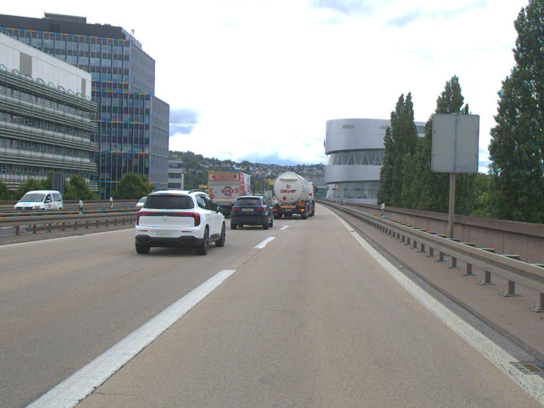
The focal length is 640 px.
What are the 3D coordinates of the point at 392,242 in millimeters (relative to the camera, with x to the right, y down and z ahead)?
(4058, 1240, 21331)

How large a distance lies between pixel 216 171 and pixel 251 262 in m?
34.3

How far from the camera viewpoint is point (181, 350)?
648cm

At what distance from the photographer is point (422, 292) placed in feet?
35.2

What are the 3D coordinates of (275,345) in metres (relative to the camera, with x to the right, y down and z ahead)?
(0.04, 1.42, 6.73)

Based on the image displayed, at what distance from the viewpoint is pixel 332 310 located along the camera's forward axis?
8.88 metres

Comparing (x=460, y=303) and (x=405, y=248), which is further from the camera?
(x=405, y=248)

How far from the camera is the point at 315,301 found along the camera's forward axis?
377 inches

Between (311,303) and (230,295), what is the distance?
1482mm

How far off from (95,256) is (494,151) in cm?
3484

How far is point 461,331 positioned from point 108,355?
159 inches

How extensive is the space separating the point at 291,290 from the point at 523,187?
118ft

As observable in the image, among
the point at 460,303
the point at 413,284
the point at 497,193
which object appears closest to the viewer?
the point at 460,303

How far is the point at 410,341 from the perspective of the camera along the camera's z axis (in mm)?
6841

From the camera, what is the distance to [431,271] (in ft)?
43.0

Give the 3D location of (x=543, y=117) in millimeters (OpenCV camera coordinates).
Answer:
(18680, -5664, 42607)

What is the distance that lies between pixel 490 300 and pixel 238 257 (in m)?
8.38

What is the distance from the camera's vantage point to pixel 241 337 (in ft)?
23.2

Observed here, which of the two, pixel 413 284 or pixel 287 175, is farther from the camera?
pixel 287 175

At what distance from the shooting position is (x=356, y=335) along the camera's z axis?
23.6 ft

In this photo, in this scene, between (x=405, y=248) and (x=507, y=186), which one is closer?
(x=405, y=248)

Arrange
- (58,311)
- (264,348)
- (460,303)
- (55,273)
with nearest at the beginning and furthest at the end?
1. (264,348)
2. (58,311)
3. (460,303)
4. (55,273)

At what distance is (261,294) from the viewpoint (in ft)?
33.8
